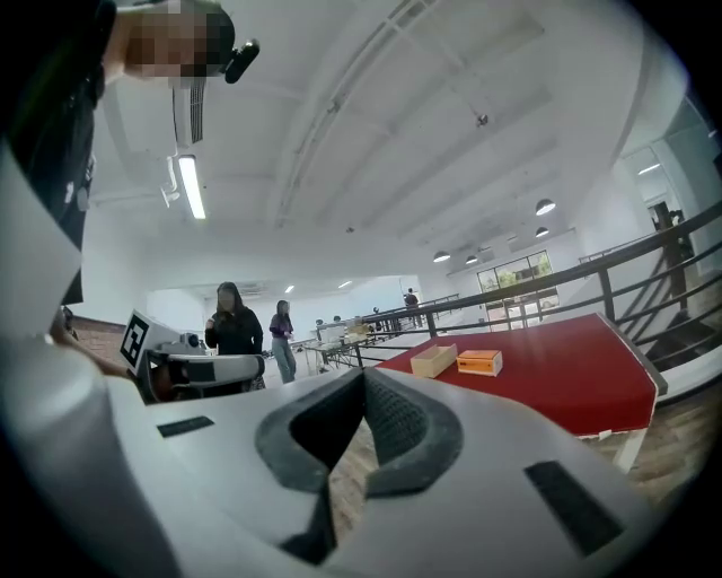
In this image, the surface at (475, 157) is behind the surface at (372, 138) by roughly 0.45 metres.
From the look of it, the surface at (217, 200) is 2.52 metres from the camera.
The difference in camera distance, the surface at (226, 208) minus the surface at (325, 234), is -1.76 metres.
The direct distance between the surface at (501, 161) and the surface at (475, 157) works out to 0.78 metres.
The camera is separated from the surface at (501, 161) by 2.76 metres.
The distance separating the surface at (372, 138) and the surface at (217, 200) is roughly 3.11 metres.
